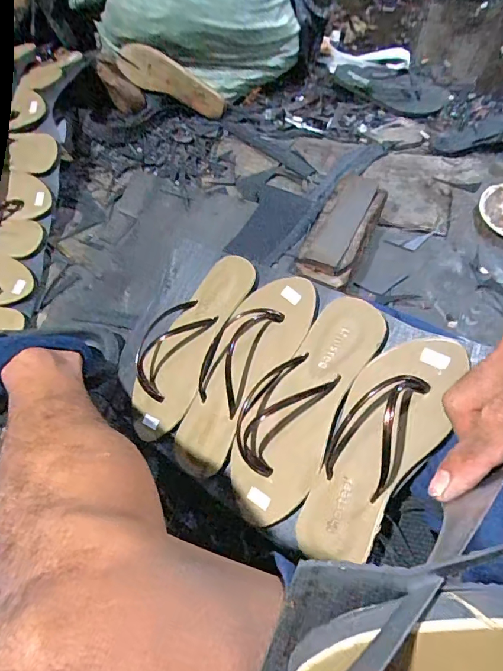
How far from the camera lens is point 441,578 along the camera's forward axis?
14.5 cm

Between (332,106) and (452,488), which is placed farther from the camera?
(332,106)

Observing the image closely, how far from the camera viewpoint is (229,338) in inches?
19.73

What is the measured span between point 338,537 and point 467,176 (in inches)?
27.89

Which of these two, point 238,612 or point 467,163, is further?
point 467,163

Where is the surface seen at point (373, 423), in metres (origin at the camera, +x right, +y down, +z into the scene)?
(0.115, 0.083, 0.413)

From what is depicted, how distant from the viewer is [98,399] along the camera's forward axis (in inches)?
22.38

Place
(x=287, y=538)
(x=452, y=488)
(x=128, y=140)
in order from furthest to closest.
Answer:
(x=128, y=140) > (x=287, y=538) > (x=452, y=488)

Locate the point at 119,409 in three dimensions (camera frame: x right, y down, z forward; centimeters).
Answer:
(-17.3, 9.7, 57.7)

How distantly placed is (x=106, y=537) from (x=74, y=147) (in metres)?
0.756

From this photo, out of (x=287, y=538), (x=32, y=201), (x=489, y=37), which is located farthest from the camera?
(x=489, y=37)

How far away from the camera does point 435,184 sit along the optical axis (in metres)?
0.813

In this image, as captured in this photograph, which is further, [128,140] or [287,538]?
[128,140]

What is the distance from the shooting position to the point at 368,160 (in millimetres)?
848

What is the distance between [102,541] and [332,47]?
1171 millimetres

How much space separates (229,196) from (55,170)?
11.45 inches

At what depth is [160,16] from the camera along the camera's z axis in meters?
0.793

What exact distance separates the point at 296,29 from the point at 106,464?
933 mm

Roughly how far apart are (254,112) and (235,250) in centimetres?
39.7

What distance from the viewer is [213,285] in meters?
0.544

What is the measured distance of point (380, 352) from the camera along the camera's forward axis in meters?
0.437

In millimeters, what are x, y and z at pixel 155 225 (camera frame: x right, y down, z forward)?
(-164, -187, 749)

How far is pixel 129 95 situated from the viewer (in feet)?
2.768
